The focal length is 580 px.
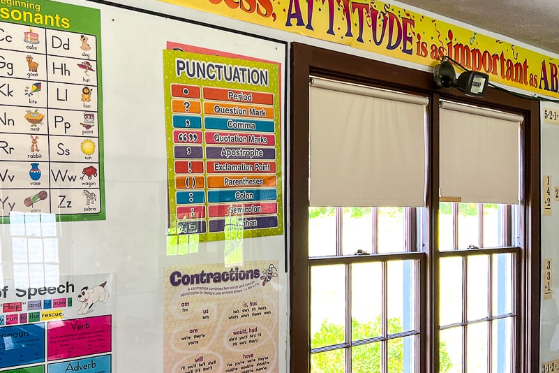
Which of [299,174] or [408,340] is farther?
[408,340]

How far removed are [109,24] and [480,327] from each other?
266cm

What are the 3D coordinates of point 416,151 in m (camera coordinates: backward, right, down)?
(-2.97, 0.70, -0.18)

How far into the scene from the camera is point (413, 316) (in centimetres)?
301

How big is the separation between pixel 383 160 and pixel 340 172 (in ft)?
0.94

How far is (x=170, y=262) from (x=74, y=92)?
676mm

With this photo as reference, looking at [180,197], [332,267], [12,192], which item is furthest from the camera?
[332,267]

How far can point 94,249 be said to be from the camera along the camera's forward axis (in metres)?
1.91

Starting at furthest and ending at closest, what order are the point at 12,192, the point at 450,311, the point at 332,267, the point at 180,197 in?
the point at 450,311, the point at 332,267, the point at 180,197, the point at 12,192

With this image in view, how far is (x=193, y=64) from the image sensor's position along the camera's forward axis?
2174 millimetres

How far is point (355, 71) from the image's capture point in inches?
106

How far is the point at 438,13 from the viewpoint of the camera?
3132 millimetres

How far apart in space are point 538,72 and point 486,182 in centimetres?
93

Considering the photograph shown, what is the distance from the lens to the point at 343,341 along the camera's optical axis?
271cm

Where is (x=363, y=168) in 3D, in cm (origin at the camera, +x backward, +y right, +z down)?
(-272, 39, -8)

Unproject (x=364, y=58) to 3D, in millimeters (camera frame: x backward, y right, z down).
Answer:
(-2725, 397, -596)

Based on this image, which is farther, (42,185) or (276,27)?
(276,27)

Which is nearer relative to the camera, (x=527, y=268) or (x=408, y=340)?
(x=408, y=340)

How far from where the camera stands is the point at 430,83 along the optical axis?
3029 mm

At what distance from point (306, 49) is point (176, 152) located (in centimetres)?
78

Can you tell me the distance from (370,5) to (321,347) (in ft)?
5.36

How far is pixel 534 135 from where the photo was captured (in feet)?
12.0

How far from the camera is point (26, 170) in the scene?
1779mm
